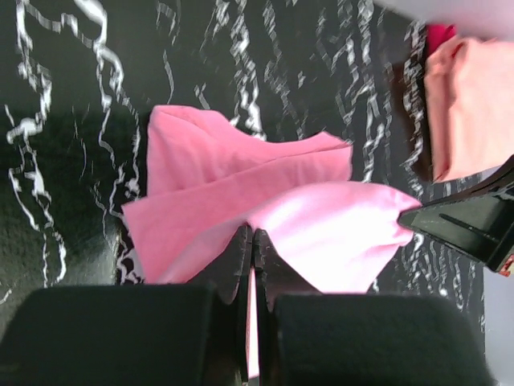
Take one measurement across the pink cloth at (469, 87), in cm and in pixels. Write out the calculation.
True span ≈ 21.8 cm
Opposite edges: (469, 38), (469, 174)
Span in pixels = 174 − 38 = 136 px
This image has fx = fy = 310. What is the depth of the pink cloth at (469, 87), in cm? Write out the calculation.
Depth = focal length × true span ÷ span in pixels = 310 × 21.8 ÷ 136 = 49.7 cm
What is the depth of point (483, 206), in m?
0.269
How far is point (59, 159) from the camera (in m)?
0.228
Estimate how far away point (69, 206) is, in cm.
23.1
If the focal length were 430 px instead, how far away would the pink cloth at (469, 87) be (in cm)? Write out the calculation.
Depth = focal length × true span ÷ span in pixels = 430 × 21.8 ÷ 136 = 68.9 cm
